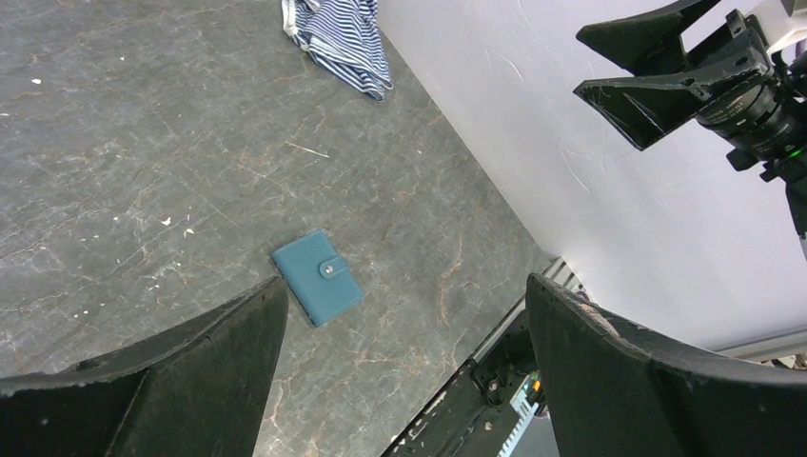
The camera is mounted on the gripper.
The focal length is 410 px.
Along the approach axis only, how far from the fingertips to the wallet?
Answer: 0.202m.
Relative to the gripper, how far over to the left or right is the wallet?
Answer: Left: 0.112m.
